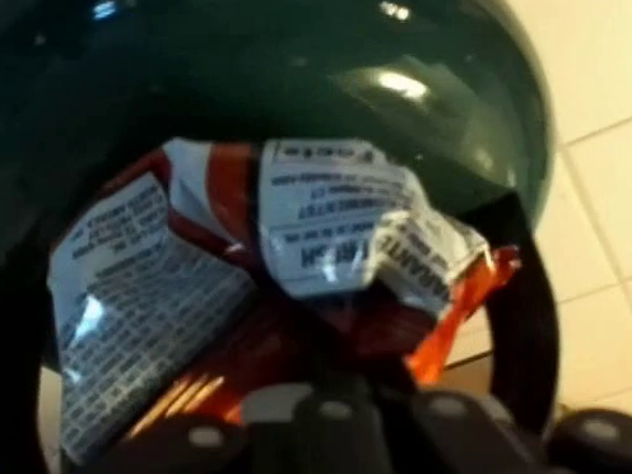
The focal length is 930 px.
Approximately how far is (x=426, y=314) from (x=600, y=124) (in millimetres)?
266

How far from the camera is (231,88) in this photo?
250mm

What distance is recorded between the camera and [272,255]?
15.5cm

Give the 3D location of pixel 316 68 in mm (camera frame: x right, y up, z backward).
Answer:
(0, 44, -250)

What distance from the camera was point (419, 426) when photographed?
0.126 m

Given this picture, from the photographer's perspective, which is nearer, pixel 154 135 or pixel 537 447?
pixel 537 447

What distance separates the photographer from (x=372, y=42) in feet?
0.827

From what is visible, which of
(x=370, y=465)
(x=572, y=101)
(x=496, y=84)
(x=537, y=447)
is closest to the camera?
(x=370, y=465)

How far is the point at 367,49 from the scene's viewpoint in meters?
0.252

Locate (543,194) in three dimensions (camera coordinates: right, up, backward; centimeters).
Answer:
(7.1, 1.3, -31.2)

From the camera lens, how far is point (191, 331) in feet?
0.516

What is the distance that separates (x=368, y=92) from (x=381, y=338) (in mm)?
119

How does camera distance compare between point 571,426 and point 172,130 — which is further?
point 172,130

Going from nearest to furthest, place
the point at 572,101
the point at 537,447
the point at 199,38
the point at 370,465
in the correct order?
1. the point at 370,465
2. the point at 537,447
3. the point at 199,38
4. the point at 572,101

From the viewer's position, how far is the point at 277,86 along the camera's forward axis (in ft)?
0.820

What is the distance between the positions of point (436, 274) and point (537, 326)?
12.1 centimetres

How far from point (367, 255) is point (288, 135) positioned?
0.110m

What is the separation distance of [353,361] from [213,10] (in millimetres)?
130

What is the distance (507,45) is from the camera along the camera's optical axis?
27.9 cm

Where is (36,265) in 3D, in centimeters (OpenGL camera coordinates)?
(-8.7, -0.9, -28.1)

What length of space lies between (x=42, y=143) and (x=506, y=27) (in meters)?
0.136

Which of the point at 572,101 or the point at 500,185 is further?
the point at 572,101

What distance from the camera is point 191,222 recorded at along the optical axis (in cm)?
16.3
